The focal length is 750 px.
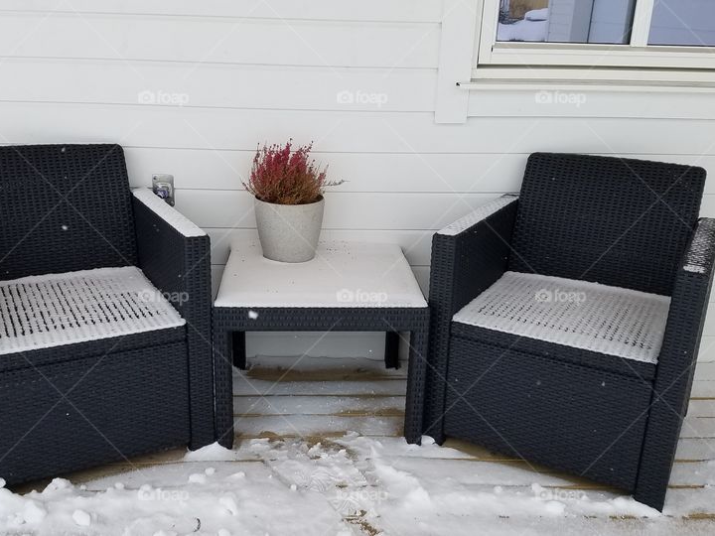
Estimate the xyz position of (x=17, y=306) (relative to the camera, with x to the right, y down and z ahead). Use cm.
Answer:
(-95, 11, 207)

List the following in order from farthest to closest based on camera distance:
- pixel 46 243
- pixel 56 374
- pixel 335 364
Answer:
pixel 335 364 > pixel 46 243 > pixel 56 374

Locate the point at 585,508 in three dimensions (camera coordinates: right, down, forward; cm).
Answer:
(61, 65, 202)

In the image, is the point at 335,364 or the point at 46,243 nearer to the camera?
the point at 46,243

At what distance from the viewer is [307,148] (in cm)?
251

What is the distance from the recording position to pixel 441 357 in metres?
2.17

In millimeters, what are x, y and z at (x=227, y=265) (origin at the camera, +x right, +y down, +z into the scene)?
(-409, -8, 2358)

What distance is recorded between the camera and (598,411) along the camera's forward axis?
79.6 inches

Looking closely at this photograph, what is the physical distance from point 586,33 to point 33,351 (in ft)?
6.46

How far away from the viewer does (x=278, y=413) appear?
244 cm

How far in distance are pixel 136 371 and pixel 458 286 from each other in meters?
0.92

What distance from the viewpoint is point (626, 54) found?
251 cm

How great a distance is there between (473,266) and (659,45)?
1.05 m

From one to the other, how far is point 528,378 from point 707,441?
0.72m

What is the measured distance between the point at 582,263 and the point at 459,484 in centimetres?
83

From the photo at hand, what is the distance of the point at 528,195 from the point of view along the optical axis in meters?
2.47

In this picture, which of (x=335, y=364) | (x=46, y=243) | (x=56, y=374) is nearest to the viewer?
(x=56, y=374)

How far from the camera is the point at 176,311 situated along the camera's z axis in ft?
6.82

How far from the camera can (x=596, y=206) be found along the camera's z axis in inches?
94.5

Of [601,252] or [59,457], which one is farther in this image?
[601,252]

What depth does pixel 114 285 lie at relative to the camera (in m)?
2.24

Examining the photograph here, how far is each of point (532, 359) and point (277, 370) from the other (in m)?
1.03

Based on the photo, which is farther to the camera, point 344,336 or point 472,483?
point 344,336
